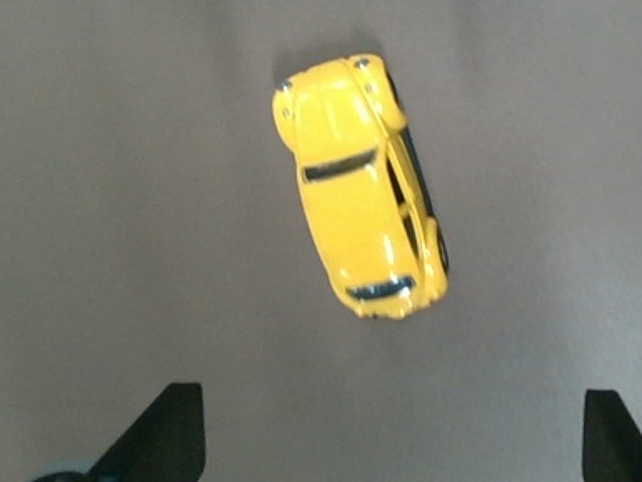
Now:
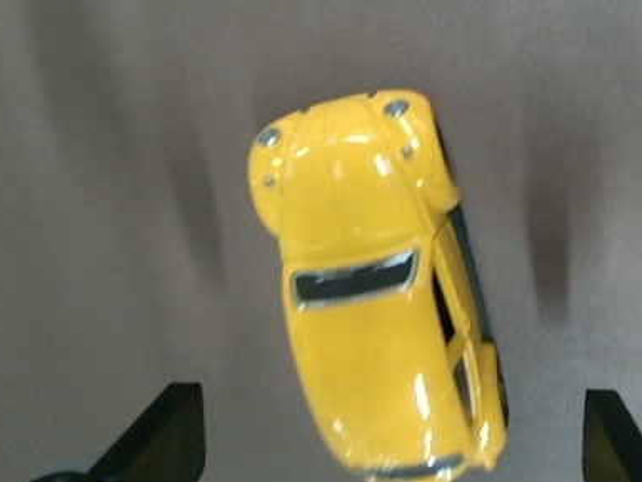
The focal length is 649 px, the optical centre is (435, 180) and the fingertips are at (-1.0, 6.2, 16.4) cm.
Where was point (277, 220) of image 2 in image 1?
[292, 136]
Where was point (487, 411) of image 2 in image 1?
[431, 260]
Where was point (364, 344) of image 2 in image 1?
[347, 202]
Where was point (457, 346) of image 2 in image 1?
[406, 207]
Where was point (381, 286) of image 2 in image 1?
[355, 167]
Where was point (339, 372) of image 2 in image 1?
[333, 221]
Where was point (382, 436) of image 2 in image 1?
[363, 261]
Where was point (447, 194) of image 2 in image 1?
[397, 117]
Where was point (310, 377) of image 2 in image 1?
[316, 226]
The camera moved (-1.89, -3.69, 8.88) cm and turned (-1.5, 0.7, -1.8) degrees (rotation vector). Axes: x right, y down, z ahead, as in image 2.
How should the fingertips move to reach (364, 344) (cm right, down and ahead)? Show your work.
In image 1: (347, 202)
Lens distortion: small
With the camera's turn undone = (347, 202) rotated by (1.5, -0.7, 1.8) degrees = (339, 182)
Shift in y = 182 - 344 = -162 px
Pixels from centre = 182 - 180 = 2 px
Depth = (focal length × move down - pixels from centre × move ahead) / shift = (649 × (-3.69) - 2 × 8.88) / (-162) = (-2394.81 - 17.76) / (-162) = -2412.57 / (-162) = 14.9 cm
Right of the camera = (x - centre x) × depth / focal length = (364 - 435) × 14.9 / 649 = -1.6 cm
Down from the camera = (y - centre y) × depth / focal length = (344 - 180) × 14.9 / 649 = 3.8 cm
From the fingertips = (right, down, depth) - fingertips = (-1.6, 3.8, 14.9) - (-1.0, 6.2, 16.4) = (-0.6, -2.4, -1.5) cm
Is that point where the fingertips would close? no
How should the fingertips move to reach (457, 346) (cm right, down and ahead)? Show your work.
In image 1: (406, 207)
Lens distortion: small
With the camera's turn undone = (406, 207) rotated by (1.5, -0.7, 1.8) degrees = (398, 189)
Shift in y = 189 - 346 = -157 px
Pixels from centre = 189 - 180 = 9 px
Depth = (focal length × move down - pixels from centre × move ahead) / shift = (649 × (-3.69) - 9 × 8.88) / (-157) = (-2394.81 - 79.92) / (-157) = -2474.73 / (-157) = 15.8 cm
Right of the camera = (x - centre x) × depth / focal length = (457 - 435) × 15.8 / 649 = 0.5 cm
Down from the camera = (y - centre y) × depth / focal length = (346 - 180) × 15.8 / 649 = 4.0 cm
From the fingertips = (right, down, depth) - fingertips = (0.5, 4.0, 15.8) - (-1.0, 6.2, 16.4) = (1.5, -2.2, -0.6) cm
Is that point where the fingertips would close? no
